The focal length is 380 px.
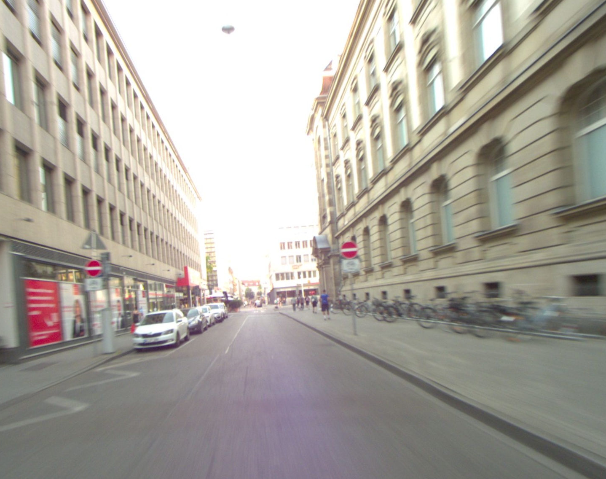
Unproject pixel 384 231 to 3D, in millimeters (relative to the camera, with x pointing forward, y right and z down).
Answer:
(23763, 4549, -259)

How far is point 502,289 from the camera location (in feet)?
39.5

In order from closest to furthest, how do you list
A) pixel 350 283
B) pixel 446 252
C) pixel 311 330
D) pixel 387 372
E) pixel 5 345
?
pixel 387 372 < pixel 5 345 < pixel 446 252 < pixel 311 330 < pixel 350 283

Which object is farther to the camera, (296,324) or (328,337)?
(296,324)

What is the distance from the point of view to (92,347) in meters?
15.5

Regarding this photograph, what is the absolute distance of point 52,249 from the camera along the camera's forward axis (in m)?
13.8

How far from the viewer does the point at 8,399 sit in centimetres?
725

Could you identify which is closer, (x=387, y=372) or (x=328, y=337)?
(x=387, y=372)

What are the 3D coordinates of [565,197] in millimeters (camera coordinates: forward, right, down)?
(10421, 6150, -860)

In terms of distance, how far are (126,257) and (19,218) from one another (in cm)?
1036

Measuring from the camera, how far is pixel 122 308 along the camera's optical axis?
2074 cm

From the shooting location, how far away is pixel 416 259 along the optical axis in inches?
724

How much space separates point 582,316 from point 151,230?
2748cm

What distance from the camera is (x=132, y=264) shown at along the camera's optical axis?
23443 millimetres

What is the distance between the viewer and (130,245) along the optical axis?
77.1ft

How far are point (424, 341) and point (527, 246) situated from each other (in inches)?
148

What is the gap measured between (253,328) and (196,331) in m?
3.76

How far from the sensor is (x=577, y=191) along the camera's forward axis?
408 inches

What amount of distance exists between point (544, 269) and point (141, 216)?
2443 centimetres

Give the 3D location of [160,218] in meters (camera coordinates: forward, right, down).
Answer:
(32.52, -12.50, -1.76)

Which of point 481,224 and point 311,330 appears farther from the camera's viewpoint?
point 311,330

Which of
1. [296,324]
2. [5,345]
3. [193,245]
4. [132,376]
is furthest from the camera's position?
[193,245]

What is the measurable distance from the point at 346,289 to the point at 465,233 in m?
18.2
